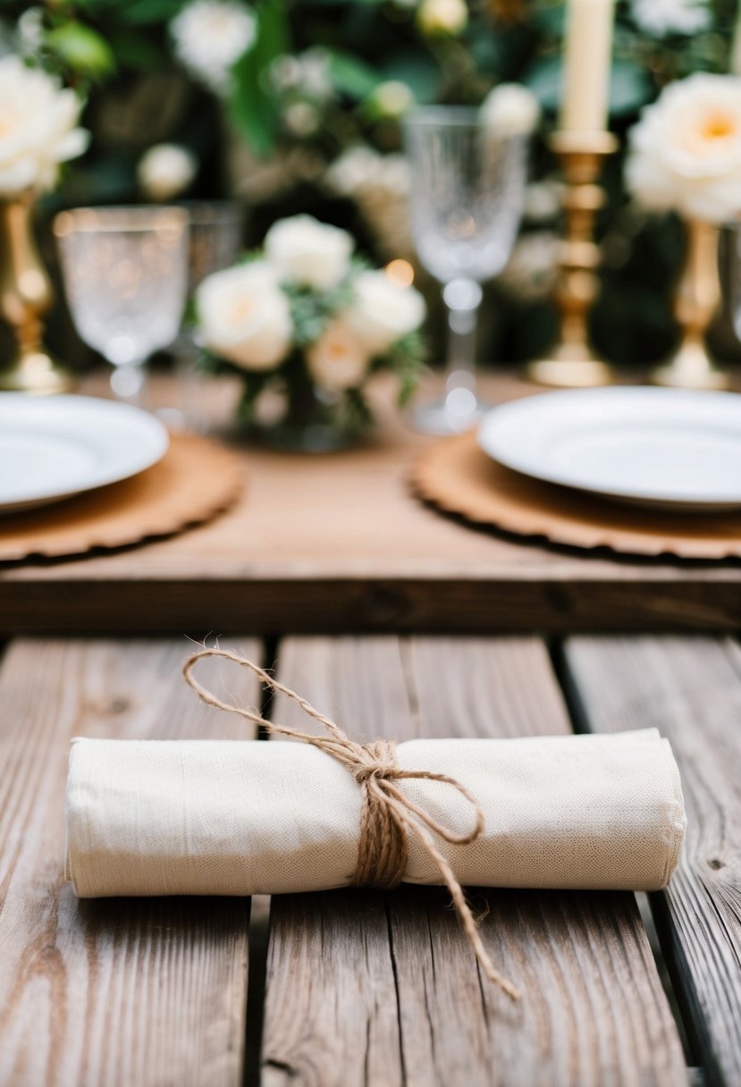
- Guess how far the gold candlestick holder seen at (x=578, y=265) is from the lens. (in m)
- ~1.128 m.
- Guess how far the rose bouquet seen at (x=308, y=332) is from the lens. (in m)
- ~0.950 m.
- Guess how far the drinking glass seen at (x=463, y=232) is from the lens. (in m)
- ~1.026 m.
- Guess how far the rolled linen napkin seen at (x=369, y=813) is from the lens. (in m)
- ~0.626 m.
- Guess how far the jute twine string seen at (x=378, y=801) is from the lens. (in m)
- ~0.626 m.
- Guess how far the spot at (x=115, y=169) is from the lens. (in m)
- ~1.261 m.
